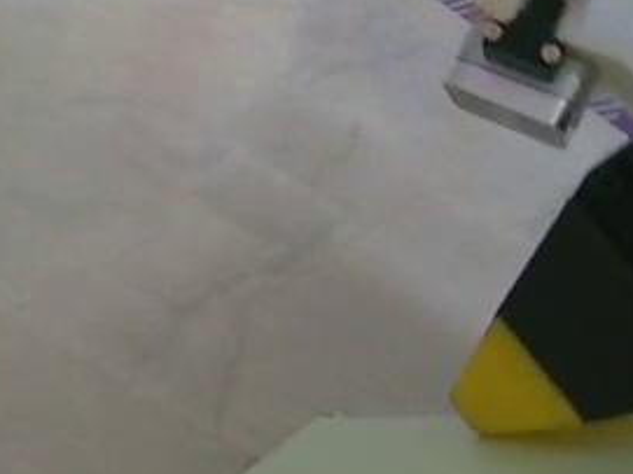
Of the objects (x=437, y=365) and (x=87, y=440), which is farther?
(x=437, y=365)

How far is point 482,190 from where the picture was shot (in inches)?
23.75

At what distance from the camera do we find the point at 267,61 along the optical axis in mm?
636

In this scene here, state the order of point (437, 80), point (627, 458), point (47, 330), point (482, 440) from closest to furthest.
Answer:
point (627, 458)
point (482, 440)
point (47, 330)
point (437, 80)

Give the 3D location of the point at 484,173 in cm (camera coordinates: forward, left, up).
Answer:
(62.1, -10.5, 4.1)

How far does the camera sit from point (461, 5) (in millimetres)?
924

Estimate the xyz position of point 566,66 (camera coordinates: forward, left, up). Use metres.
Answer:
(0.294, -0.074, 0.051)

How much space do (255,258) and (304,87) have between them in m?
0.20

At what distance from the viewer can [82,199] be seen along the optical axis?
17.55 inches

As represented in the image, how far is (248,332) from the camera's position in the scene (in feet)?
1.37

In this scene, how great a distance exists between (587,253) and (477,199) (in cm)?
33.8

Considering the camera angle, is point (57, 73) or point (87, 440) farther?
point (57, 73)

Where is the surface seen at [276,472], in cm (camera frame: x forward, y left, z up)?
(29.5, 1.3, -7.5)

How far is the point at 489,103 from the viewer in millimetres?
307

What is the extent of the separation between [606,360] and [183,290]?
0.22 meters

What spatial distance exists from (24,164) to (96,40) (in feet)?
0.50

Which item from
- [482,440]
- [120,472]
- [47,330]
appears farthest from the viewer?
[47,330]

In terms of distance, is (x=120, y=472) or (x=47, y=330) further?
(x=47, y=330)

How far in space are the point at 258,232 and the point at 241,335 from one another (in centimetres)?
7.9

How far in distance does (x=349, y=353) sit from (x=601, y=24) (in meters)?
0.52

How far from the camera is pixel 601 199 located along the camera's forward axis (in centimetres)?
25.5

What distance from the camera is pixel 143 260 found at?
429mm

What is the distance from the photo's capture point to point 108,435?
34.4 cm
